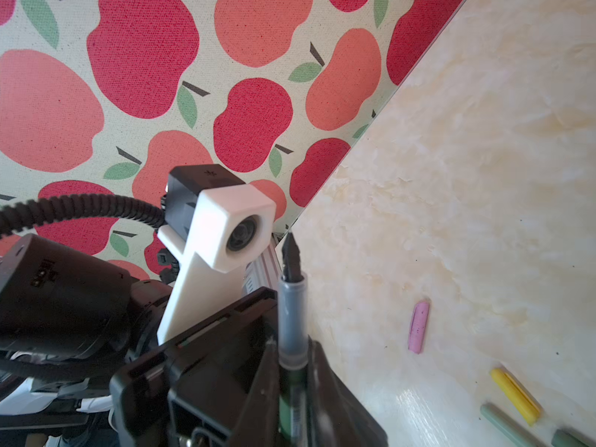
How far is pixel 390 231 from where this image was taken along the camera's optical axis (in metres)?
0.397

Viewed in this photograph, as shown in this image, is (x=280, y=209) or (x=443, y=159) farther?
(x=280, y=209)

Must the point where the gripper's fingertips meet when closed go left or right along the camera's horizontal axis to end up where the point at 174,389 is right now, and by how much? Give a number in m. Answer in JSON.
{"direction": "left", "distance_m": 0.047}

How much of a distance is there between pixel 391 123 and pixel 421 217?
19.4cm

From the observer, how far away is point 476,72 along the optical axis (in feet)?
1.221

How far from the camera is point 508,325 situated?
10.36 inches

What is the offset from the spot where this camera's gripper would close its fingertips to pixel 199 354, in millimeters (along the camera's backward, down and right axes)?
(-22, 11, -43)

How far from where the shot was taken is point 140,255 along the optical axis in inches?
23.12

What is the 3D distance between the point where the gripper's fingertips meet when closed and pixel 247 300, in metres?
0.071

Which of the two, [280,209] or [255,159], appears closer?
[255,159]

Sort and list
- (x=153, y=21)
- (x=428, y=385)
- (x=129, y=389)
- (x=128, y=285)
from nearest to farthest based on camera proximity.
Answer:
(x=129, y=389) < (x=128, y=285) < (x=428, y=385) < (x=153, y=21)

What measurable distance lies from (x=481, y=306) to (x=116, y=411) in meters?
0.330

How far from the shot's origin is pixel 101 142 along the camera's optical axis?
1.398 ft

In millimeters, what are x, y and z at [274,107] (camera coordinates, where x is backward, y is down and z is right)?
(-488, -217, -46)

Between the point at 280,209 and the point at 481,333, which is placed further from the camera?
the point at 280,209

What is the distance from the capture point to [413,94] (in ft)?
1.476

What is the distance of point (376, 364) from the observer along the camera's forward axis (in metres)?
0.349

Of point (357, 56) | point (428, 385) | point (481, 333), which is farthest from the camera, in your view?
point (357, 56)

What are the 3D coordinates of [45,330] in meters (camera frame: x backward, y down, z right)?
(-0.134, 0.054, -0.136)

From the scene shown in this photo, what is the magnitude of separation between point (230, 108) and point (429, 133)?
1.150 feet

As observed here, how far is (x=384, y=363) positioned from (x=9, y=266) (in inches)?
14.71

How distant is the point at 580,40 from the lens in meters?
0.289

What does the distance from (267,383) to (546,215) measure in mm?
334

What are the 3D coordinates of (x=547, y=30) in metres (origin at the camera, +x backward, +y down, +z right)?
(-0.318, -0.233, 0.320)

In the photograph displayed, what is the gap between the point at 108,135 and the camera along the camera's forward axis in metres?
0.423

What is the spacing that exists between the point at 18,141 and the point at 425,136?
0.659 metres

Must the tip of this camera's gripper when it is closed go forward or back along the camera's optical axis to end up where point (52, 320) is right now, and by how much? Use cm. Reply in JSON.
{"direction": "forward", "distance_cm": 3.8}
